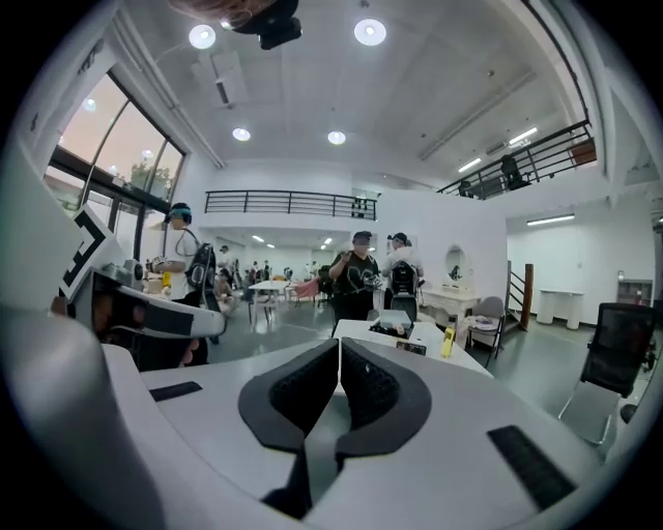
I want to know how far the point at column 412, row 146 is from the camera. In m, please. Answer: Estimated at 4.285 m.
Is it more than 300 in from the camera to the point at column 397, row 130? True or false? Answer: false
